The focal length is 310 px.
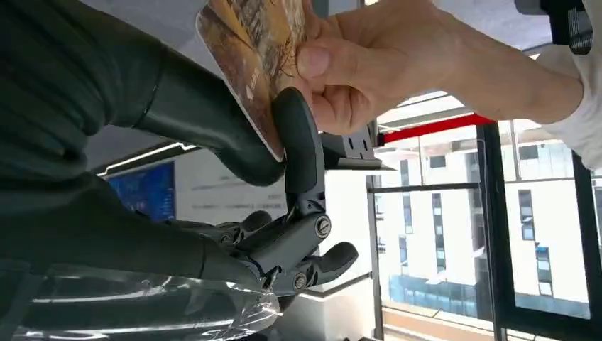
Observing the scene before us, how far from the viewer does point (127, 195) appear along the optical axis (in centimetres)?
641.2

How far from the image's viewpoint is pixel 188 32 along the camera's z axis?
6.673 feet
